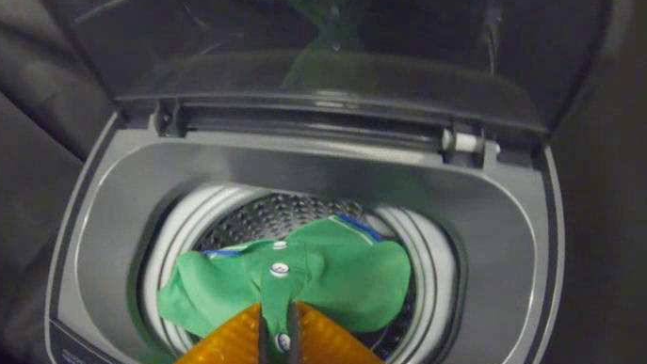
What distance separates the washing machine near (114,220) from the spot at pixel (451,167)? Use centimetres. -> From the washing machine near (114,220) to the spot at pixel (451,167) it is 28.2 cm.
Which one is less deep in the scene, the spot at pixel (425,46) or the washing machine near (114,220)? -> Of the spot at pixel (425,46) and the washing machine near (114,220), the shallower in depth is the spot at pixel (425,46).
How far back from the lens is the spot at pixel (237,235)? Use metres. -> Looking through the camera, the spot at pixel (237,235) is about 0.279 m away.
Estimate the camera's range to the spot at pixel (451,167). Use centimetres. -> In camera coordinates, the spot at pixel (451,167) has a depth of 21.4 cm.
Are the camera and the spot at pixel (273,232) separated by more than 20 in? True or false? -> false
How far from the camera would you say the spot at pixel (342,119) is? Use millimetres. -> The spot at pixel (342,119) has a depth from the camera of 220 mm.
